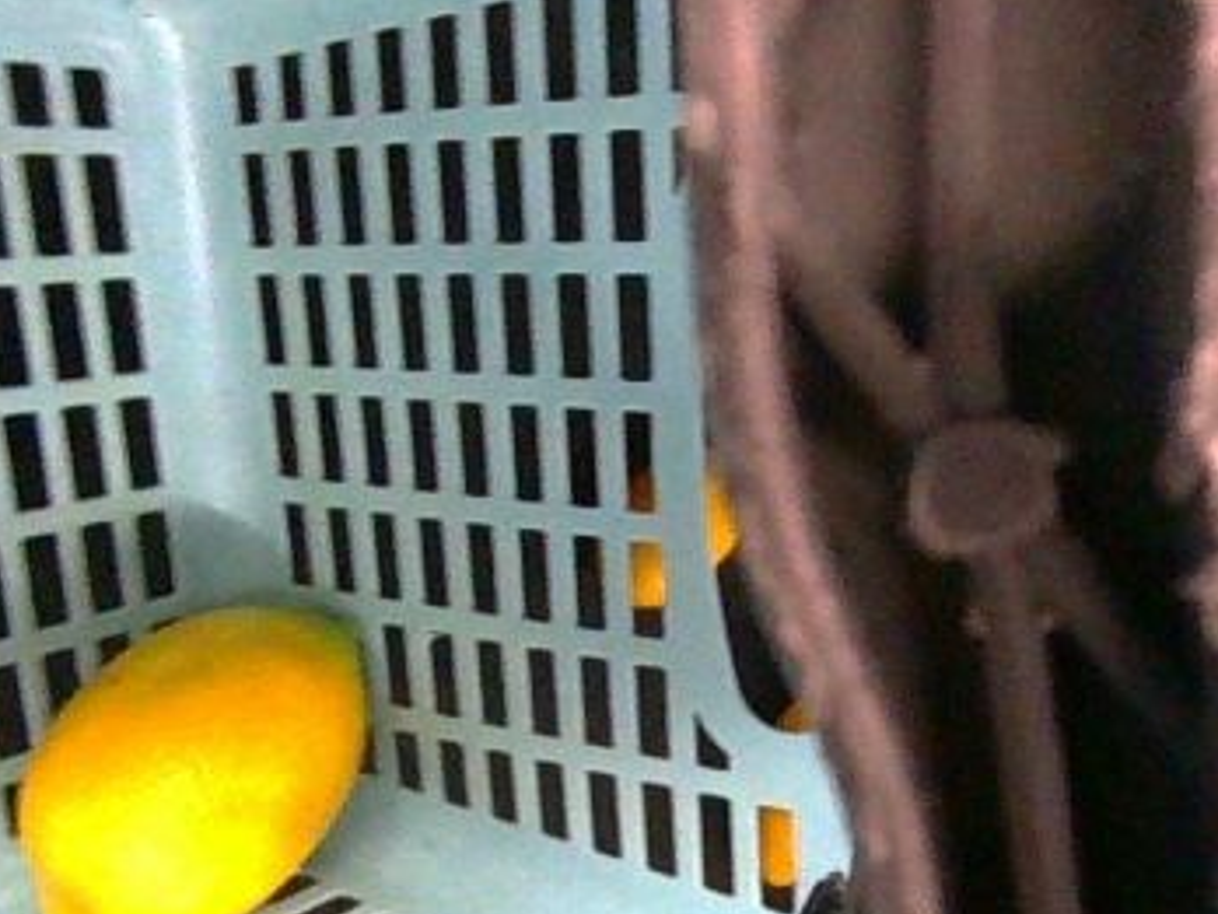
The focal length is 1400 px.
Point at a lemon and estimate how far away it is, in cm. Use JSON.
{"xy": [197, 772], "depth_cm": 29.4}
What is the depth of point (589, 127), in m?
0.259
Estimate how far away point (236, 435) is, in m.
0.330
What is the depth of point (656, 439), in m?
0.267
